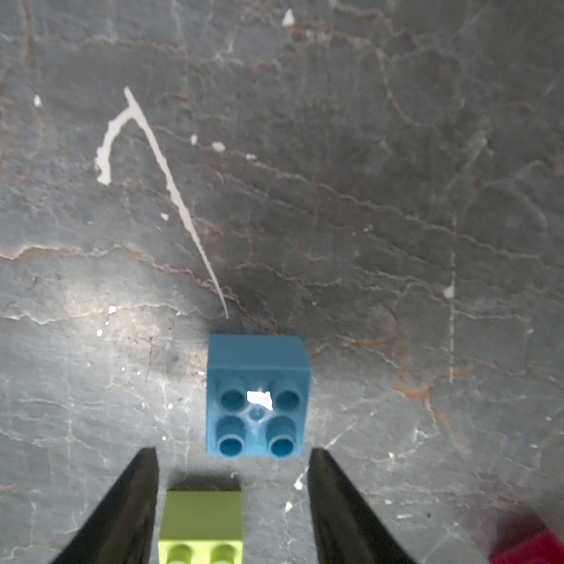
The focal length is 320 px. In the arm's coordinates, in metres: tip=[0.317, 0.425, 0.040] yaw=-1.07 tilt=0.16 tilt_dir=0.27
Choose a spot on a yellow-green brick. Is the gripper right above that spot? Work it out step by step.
Yellow-green brick: pixel (201, 528)
Where the gripper would land: (239, 449)
Offset right in the picture ≈ -0.014 m
Offset up in the picture ≈ -0.044 m
Picture right, in the arm's axes = (cos(yaw), sin(yaw)) = (cos(-1.07), sin(-1.07)) = (0.480, -0.877)
Picture up, in the arm's axes = (-sin(yaw), cos(yaw)) = (0.877, 0.480)
Move = offset right × picture right + offset up × picture up = -0.014 × (0.480, -0.877) + (-0.044) × (0.877, 0.480) = (-0.045, -0.009) m
New position = tip + move = (0.317, 0.425) + (-0.045, -0.009) = (0.272, 0.416) m
Distance to move = √((-0.045)² + (-0.009)²) = 0.046 m
Lined up (within 0.02 m)? 0.046 ≥ 0.02, so no
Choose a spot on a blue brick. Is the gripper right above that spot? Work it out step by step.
Blue brick: pixel (254, 395)
Where the gripper would land: (239, 449)
Offset right in the picture ≈ 0.005 m
Offset up in the picture ≈ 0.017 m
Picture right, in the arm's axes = (cos(yaw), sin(yaw)) = (cos(-1.07), sin(-1.07)) = (0.480, -0.877)
Picture up, in the arm's axes = (-sin(yaw), cos(yaw)) = (0.877, 0.480)
Move = offset right × picture right + offset up × picture up = 0.005 × (0.480, -0.877) + 0.017 × (0.877, 0.480) = (0.017, 0.004) m
New position = tip + move = (0.317, 0.425) + (0.017, 0.004) = (0.334, 0.429) m
Distance to move = √(0.017² + 0.004²) = 0.017 m
Lined up (within 0.02 m)? 0.017 < 0.02, so yes
